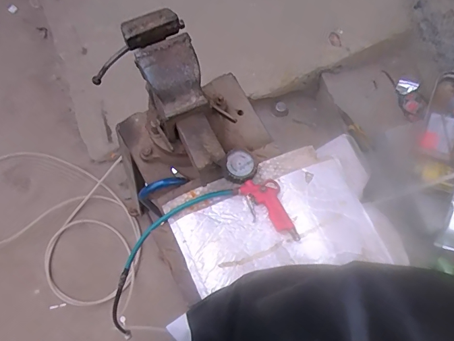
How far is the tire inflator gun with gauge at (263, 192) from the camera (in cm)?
76.2
